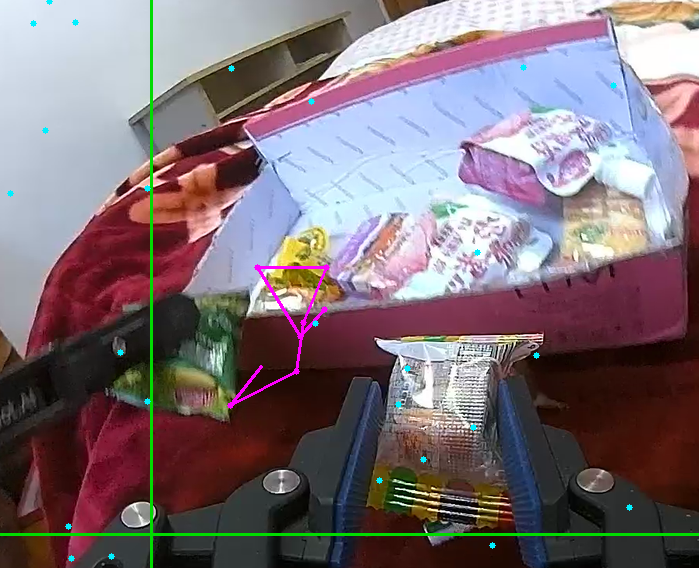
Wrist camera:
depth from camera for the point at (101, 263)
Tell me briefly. Roughly 18.0 inches.
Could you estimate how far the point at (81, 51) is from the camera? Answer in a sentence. I'd say 55.1 inches.
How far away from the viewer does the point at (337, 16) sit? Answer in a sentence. The depth is 82.0 inches.
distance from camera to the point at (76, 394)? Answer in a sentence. The depth is 4.7 inches.
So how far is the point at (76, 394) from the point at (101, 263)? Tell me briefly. Roughly 15.3 inches in a straight line.
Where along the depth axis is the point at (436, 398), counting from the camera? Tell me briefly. Close to 4.4 inches.
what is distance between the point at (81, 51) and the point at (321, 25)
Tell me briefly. 42.9 inches or so.
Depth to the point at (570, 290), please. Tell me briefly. 6.2 inches, roughly.
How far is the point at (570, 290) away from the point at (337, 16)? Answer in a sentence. It comes to 91.7 inches.
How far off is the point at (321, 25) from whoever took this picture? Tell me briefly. Around 77.9 inches.
